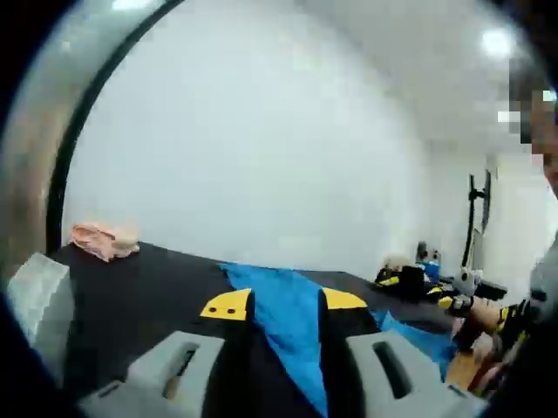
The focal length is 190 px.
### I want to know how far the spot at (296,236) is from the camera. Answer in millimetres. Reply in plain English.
The camera sees the spot at (296,236) at a depth of 789mm.

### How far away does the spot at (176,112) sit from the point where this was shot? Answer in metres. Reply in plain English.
The spot at (176,112) has a depth from the camera of 0.491m.

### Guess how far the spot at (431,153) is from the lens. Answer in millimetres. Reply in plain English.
The z-distance from the camera to the spot at (431,153) is 1954mm.

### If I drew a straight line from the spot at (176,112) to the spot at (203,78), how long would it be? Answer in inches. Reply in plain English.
The 3D distance between the spot at (176,112) and the spot at (203,78) comes to 7.0in.

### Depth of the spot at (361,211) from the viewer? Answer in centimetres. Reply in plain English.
In this image, the depth of the spot at (361,211) is roughly 103.8cm.

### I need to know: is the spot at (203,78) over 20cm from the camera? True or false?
True

